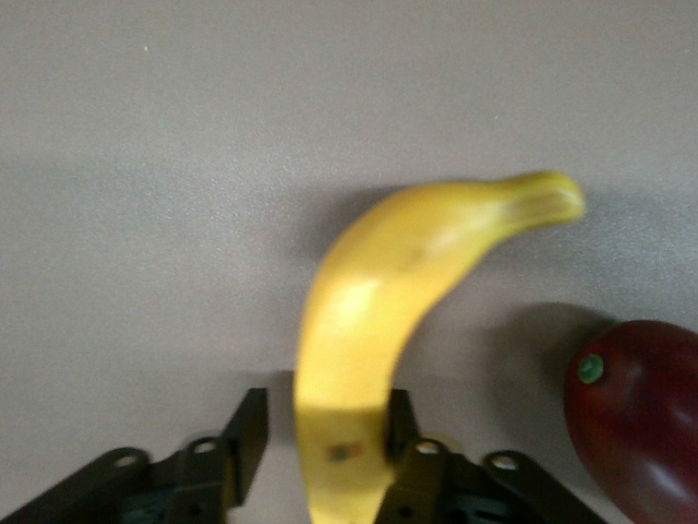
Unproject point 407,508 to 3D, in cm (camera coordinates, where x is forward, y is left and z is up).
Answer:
(8.6, -1.1, -4.9)

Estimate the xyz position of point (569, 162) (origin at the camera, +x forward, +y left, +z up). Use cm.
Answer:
(15.7, -8.1, 3.9)

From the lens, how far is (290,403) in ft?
0.576

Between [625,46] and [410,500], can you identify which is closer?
[410,500]

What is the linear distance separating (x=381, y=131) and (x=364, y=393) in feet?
0.313

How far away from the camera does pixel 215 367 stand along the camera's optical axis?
175mm

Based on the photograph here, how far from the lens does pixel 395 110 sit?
0.159 metres

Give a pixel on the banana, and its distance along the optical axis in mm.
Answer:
[382, 295], 133 mm

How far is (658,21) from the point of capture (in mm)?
149

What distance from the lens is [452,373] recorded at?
169 mm

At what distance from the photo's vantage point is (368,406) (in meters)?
0.138

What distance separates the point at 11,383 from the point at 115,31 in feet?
0.505

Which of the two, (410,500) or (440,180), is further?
(440,180)

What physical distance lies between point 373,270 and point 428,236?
0.81 inches

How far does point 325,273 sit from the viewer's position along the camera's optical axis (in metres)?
0.144

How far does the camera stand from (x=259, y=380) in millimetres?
175

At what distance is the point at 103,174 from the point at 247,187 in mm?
59

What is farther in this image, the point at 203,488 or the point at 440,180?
the point at 440,180
